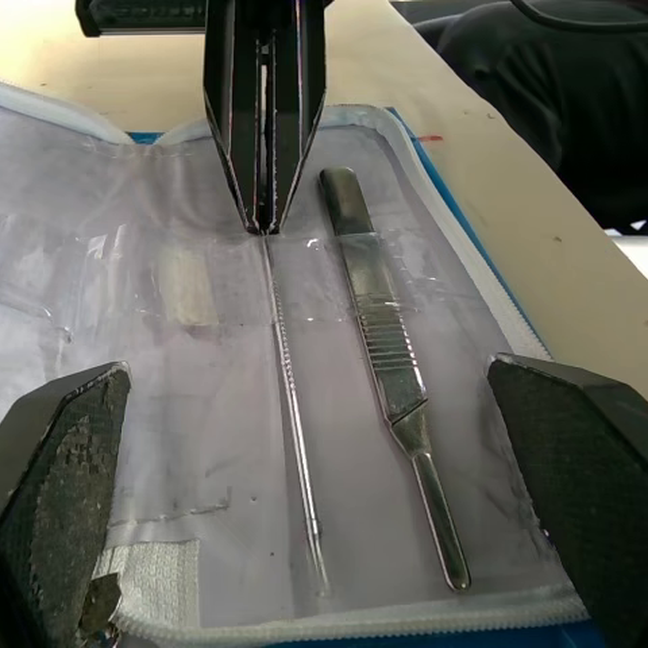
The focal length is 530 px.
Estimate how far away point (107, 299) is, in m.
0.12
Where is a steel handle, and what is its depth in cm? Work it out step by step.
Pixel: (450, 550)
Opposite edges: (421, 454), (461, 590)
Size in the image = √((461 − 421)² + (590 − 454)²) = 142 px
Actual size ≈ 2.1 cm
Distance from the camera = focal length × actual size / size in the image = 530 × 2.1 / 142 = 7.8 cm
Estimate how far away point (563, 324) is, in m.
0.12
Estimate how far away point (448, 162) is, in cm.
16.3
